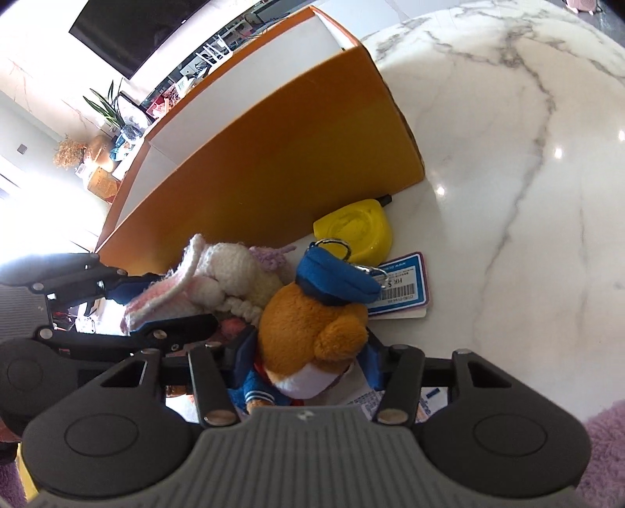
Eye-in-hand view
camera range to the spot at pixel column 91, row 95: 1465 millimeters
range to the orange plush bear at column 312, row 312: 121 millimeters
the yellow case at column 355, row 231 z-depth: 197 millimeters
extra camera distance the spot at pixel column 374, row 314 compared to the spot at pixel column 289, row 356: 66 millimeters
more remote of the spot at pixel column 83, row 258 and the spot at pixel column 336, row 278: the spot at pixel column 83, row 258
